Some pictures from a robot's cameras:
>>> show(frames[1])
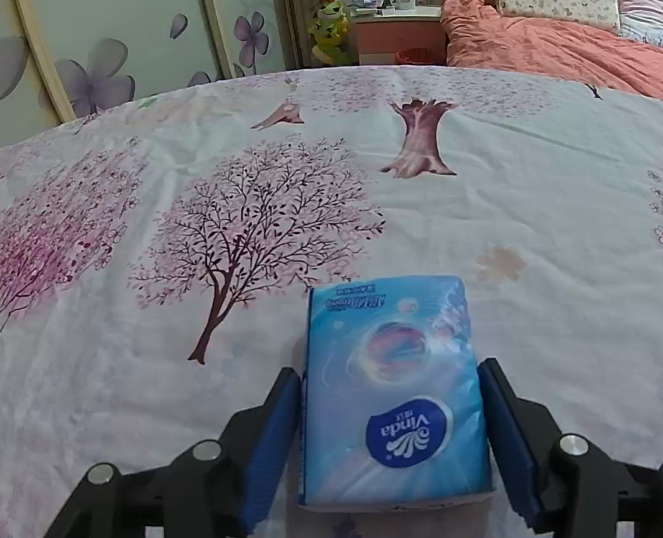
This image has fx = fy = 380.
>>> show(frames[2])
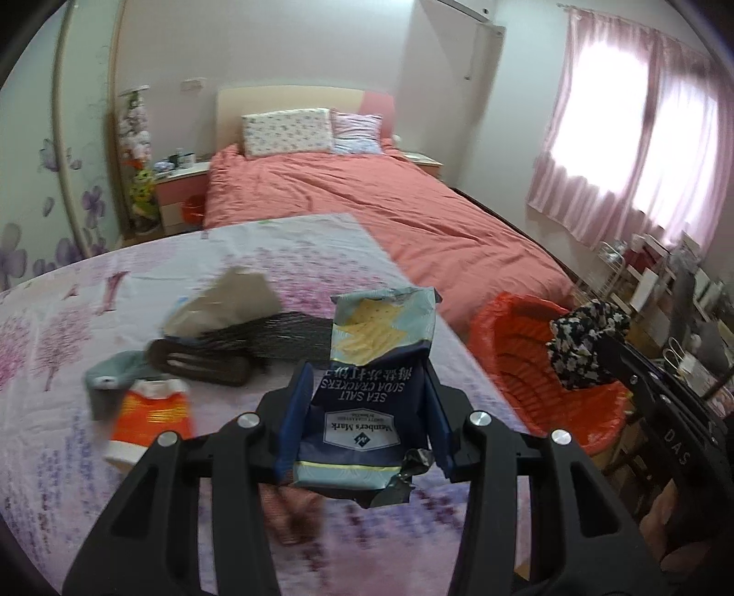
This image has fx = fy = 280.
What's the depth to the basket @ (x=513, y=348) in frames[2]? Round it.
18 inches
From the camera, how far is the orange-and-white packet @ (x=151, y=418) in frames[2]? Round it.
6 inches
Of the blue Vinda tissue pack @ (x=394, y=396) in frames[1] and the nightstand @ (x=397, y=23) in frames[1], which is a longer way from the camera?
The nightstand
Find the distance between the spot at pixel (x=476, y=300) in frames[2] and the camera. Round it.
32 inches
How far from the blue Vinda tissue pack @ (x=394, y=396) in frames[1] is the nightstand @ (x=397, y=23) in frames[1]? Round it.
73 inches
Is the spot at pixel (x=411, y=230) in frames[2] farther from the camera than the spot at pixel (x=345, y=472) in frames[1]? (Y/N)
Y
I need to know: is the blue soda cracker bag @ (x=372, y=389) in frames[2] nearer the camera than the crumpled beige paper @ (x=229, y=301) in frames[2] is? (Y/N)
Y
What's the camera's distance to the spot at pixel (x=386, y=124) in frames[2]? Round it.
84 inches
